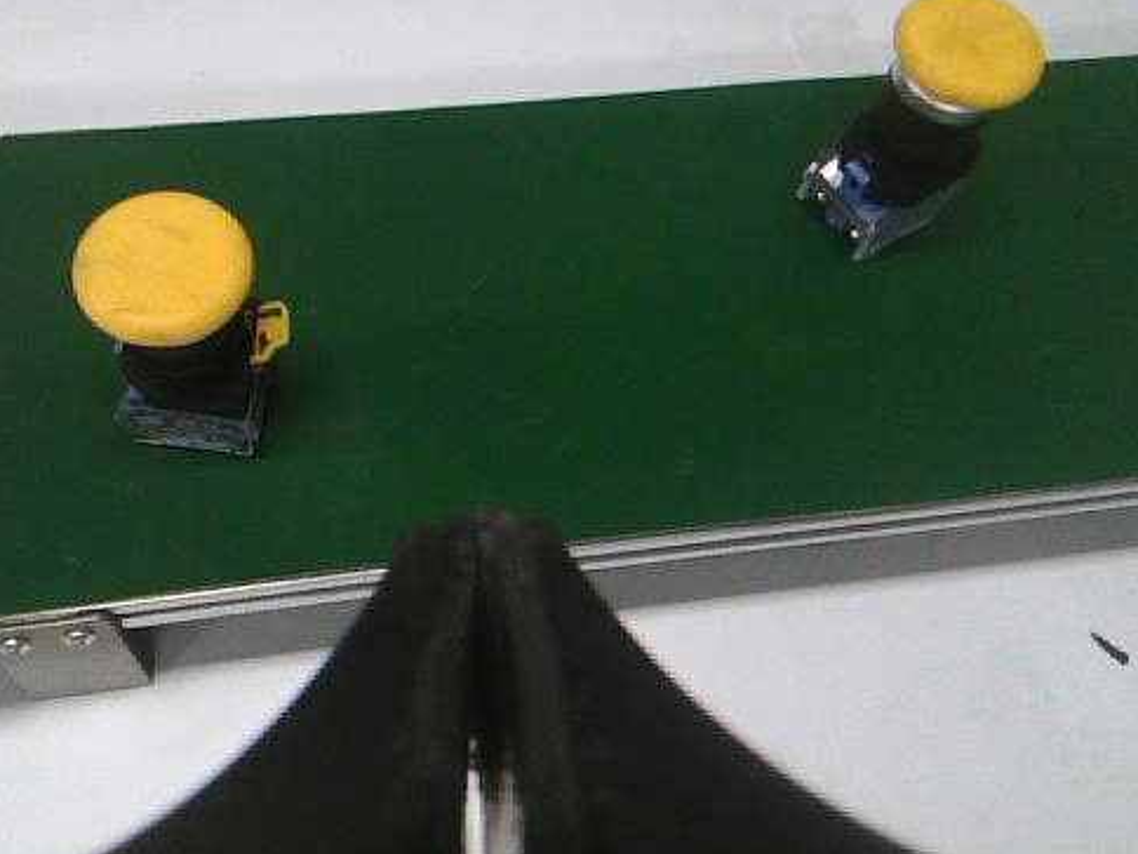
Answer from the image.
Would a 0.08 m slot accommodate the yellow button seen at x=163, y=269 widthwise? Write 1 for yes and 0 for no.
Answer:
1
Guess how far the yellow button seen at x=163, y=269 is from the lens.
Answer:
Its depth is about 0.246 m.
